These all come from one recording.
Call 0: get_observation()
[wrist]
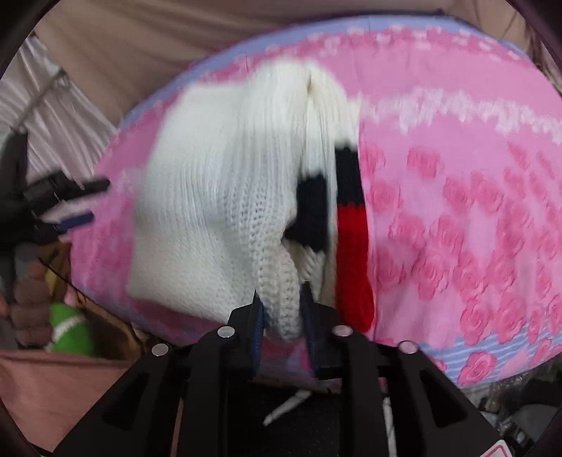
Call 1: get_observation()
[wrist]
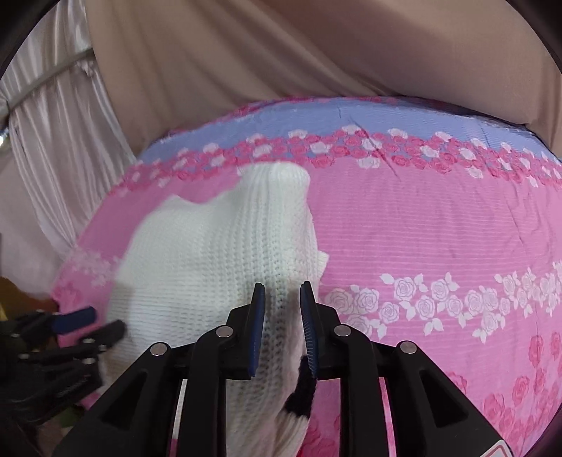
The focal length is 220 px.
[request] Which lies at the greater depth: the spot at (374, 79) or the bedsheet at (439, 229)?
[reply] The spot at (374, 79).
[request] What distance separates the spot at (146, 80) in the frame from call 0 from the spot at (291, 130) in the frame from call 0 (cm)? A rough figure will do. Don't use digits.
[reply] Ninety-one centimetres.
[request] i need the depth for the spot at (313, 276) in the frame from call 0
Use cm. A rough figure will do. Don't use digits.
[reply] Thirteen centimetres.
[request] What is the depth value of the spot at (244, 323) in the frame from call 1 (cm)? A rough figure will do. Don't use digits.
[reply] Eight centimetres.
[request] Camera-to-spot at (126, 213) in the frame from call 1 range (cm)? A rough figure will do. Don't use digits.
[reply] Thirty-eight centimetres.
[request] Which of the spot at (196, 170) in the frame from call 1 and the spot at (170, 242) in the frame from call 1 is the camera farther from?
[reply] The spot at (196, 170) in the frame from call 1.
